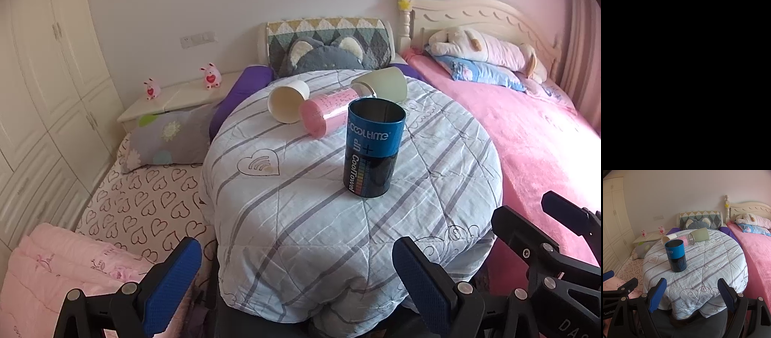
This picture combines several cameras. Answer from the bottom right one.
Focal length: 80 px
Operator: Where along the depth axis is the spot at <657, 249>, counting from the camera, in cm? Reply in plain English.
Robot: Seen from the camera, the spot at <657, 249> lies at a depth of 46.7 cm.
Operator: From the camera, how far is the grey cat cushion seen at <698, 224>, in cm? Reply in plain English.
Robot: The z-distance from the camera to the grey cat cushion seen at <698, 224> is 105.4 cm.
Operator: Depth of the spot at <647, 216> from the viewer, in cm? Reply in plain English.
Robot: The spot at <647, 216> appears at a camera distance of 145.6 cm.
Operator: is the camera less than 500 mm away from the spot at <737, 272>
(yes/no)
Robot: Yes.
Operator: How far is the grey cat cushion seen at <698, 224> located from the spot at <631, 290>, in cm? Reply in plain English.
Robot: The straight-line distance between the grey cat cushion seen at <698, 224> and the spot at <631, 290> is 109.3 cm.
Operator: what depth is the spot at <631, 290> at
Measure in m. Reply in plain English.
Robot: Looking through the camera, the spot at <631, 290> is about 0.102 m away.
